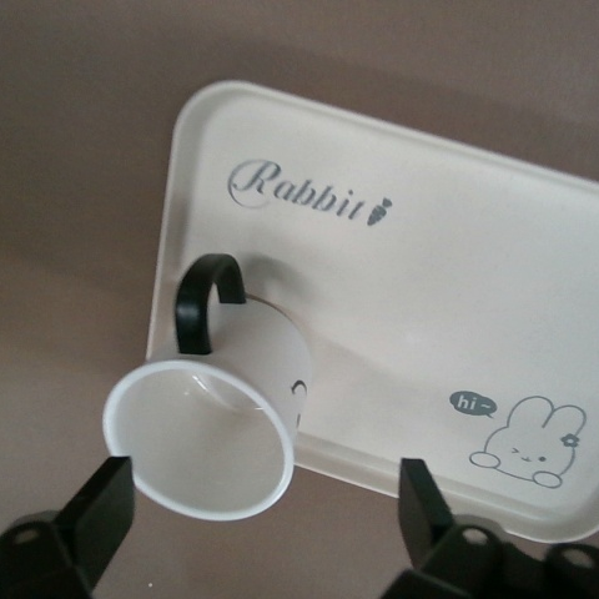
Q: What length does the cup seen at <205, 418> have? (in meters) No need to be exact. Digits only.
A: 0.12
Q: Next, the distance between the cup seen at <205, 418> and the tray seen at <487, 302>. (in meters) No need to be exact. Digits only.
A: 0.18
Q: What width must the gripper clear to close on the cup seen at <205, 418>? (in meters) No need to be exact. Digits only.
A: 0.08
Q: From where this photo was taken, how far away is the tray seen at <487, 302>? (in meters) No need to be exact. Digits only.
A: 0.26
